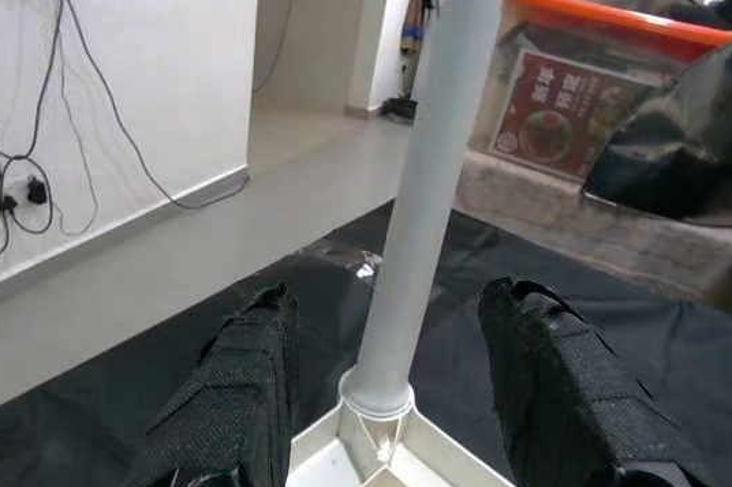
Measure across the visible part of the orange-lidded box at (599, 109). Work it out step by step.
Real span ≈ 25.8 cm
Opposite edges: (586, 173), (621, 10)
Apparent span = √((621 - 586)² + (173 - 10)²) = 167 px
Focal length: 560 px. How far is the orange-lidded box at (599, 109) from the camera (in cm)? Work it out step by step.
Distance from the camera = focal length × real span / apparent span = 560 × 25.8 / 167 = 86.5 cm
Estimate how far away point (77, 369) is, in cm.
40.8
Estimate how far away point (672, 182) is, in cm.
89.7
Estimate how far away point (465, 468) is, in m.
0.354
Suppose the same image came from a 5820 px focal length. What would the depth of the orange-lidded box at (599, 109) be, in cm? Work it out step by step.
Distance from the camera = focal length × real span / apparent span = 5820 × 25.8 / 167 = 899.1 cm
